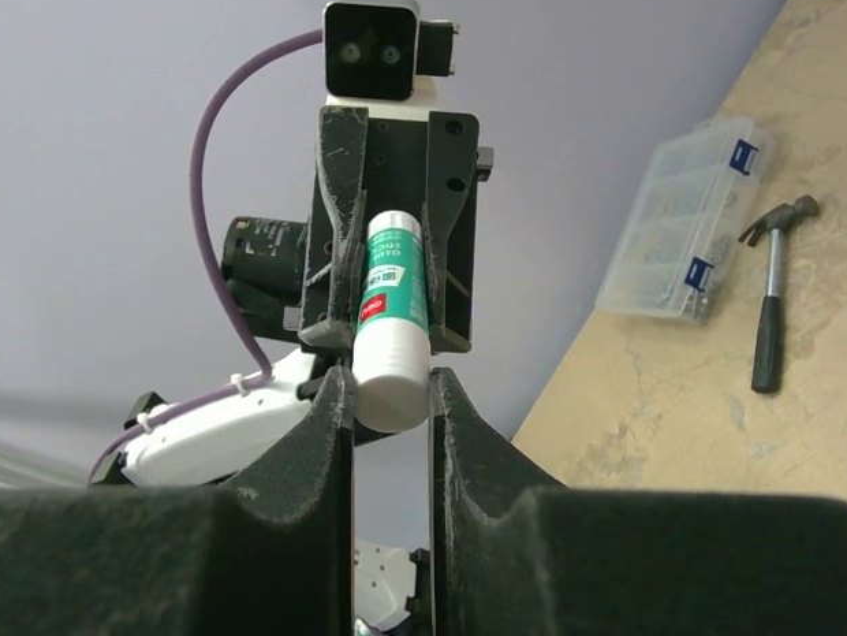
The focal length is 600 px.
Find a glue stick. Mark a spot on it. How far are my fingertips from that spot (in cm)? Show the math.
Where the fingertips would meet: pixel (394, 421), depth ~ 14.8 cm
Glue stick: pixel (392, 342), depth ~ 14.4 cm
Ahead = object depth - fingertip depth = 14.4 - 14.8 = -0.4 cm
Right of the fingertips ~ 0.0 cm
Down from the fingertips ~ -2.0 cm
Distance = sqrt(ahead**2 + right**2 + down**2) = sqrt((-0.4)**2 + 0.0**2 + (-2.0)**2) = 2.0 cm
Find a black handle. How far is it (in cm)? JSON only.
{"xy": [771, 328], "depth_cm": 46.5}
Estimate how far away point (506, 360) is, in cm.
82.7
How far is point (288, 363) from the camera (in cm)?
40.1
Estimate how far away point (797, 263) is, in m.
0.48
